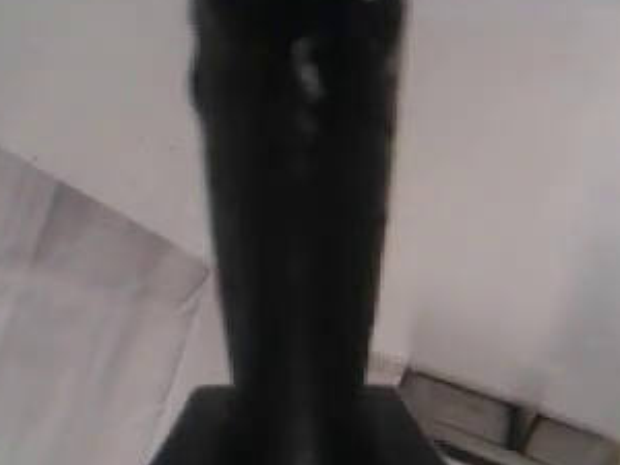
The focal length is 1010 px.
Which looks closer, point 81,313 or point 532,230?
point 532,230

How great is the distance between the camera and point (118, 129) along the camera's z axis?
12.23 inches

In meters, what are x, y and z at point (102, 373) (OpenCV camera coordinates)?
(-0.144, 0.097, 0.707)

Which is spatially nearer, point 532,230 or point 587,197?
point 587,197

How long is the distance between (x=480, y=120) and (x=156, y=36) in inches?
2.64

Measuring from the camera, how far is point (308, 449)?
109mm

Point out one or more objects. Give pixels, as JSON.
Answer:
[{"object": "brush", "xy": [286, 193]}]

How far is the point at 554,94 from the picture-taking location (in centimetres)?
15.3

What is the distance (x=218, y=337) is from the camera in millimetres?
840

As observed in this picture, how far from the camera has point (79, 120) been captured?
1.062 ft

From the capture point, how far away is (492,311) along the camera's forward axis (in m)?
0.390

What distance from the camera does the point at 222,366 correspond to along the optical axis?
33.94 inches

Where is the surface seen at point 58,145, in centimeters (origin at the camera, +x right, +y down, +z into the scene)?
(-9.7, -3.4, 38.9)

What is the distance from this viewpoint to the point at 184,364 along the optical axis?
804 millimetres

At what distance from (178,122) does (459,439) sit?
67.4 cm

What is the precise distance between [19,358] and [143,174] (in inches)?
11.15

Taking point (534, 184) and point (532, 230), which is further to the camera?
point (532, 230)

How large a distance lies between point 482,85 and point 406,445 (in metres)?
0.077
